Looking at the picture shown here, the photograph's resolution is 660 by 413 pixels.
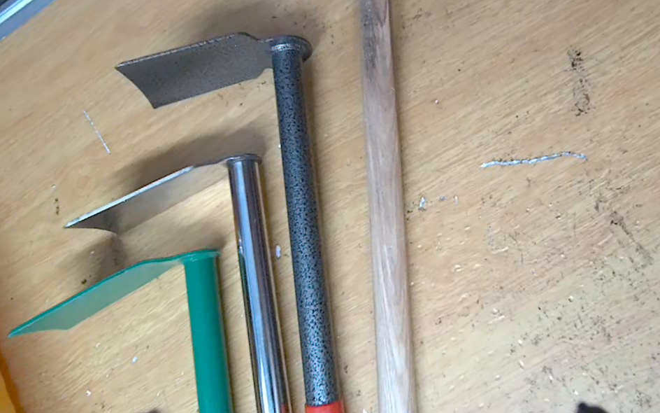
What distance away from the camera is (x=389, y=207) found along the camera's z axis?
12.25 inches

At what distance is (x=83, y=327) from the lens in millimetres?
397

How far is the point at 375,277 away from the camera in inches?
12.25

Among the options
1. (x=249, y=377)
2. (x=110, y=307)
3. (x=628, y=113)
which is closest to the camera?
(x=628, y=113)

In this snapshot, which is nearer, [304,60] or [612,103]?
[612,103]

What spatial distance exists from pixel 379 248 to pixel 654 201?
171 mm

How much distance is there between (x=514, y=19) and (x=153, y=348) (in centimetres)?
34.9

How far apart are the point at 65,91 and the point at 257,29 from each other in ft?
0.635

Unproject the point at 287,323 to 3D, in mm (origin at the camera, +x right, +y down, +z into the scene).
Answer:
(-29, 76, 342)

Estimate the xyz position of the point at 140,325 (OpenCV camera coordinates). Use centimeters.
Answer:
(-14.5, 8.4, 38.0)

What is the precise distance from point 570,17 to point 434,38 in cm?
9.2

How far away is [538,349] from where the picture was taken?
0.289 m

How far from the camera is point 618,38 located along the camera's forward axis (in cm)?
29.2

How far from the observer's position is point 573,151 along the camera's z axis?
0.294m

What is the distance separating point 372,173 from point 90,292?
219 mm

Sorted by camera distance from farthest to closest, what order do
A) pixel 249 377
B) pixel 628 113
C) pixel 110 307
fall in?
pixel 110 307, pixel 249 377, pixel 628 113

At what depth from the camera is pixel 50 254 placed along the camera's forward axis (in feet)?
1.367

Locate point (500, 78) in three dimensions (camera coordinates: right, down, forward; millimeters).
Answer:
(119, -83, 313)

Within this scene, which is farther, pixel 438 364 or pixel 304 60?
pixel 304 60

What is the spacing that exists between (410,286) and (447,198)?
61 millimetres

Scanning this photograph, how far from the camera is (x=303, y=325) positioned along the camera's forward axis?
31.6 centimetres

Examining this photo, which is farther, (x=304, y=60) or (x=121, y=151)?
(x=121, y=151)

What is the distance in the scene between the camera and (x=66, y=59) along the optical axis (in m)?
0.440
